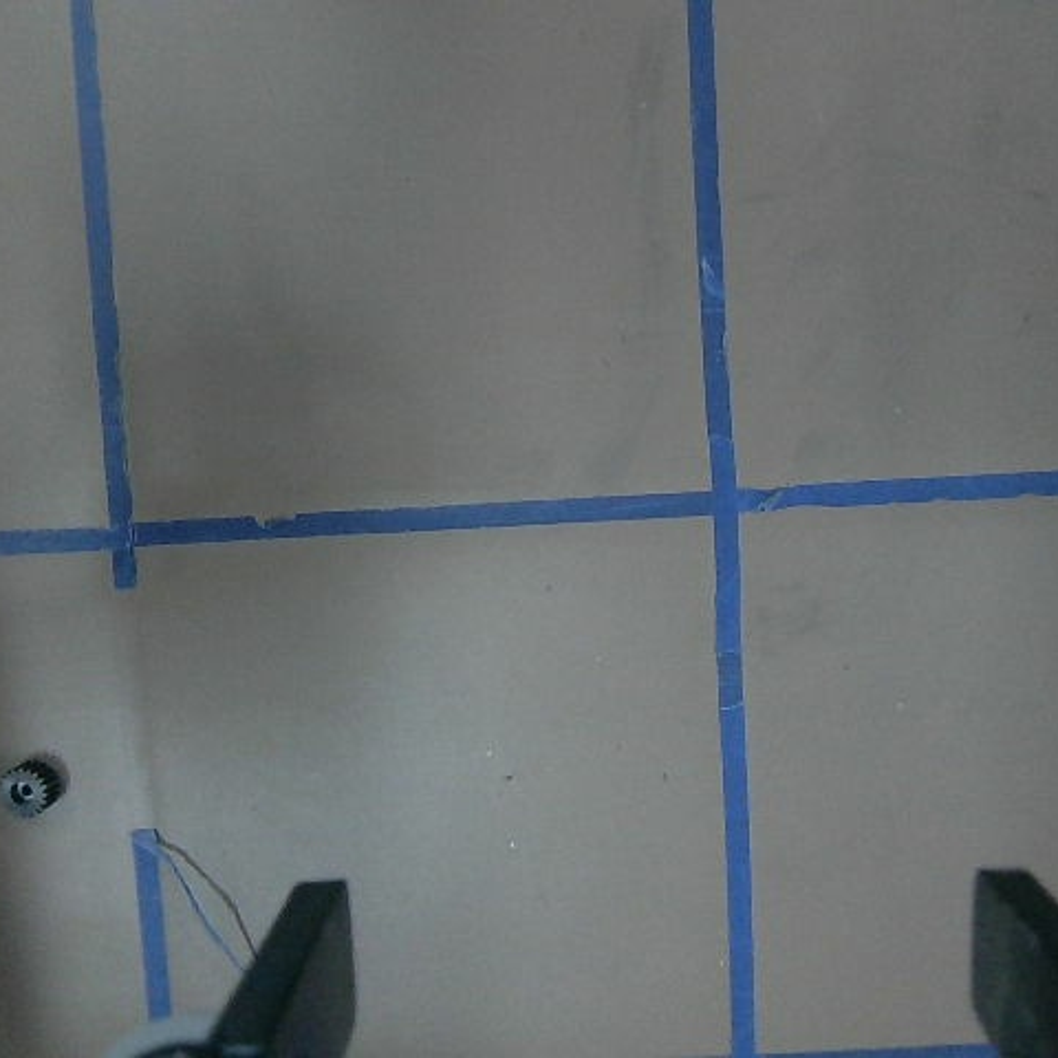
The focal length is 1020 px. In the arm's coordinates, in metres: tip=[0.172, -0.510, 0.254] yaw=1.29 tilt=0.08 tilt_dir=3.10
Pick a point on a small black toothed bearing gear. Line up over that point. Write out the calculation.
Small black toothed bearing gear: at (29, 787)
Where the gripper would land: (624, 659)
Gap right in the image ~ -0.248 m
Gap up in the image ~ -0.051 m
Image right, in the arm's axes = (cos(yaw), sin(yaw)) = (cos(1.29), sin(1.29)) = (0.277, 0.961)
Image up, in the arm's axes = (-sin(yaw), cos(yaw)) = (-0.961, 0.277)
Move = gap right * image right + gap up * image up = -0.248 * (0.277, 0.961) + (-0.051) * (-0.961, 0.277) = (-0.020, -0.252) m
New position = tip + move = (0.172, -0.510) + (-0.020, -0.252) = (0.152, -0.762) m
Distance to move = sqrt((-0.020)**2 + (-0.252)**2) = 0.253 m
Lined up already (within 0.02 m)? 0.253 >= 0.02, so no
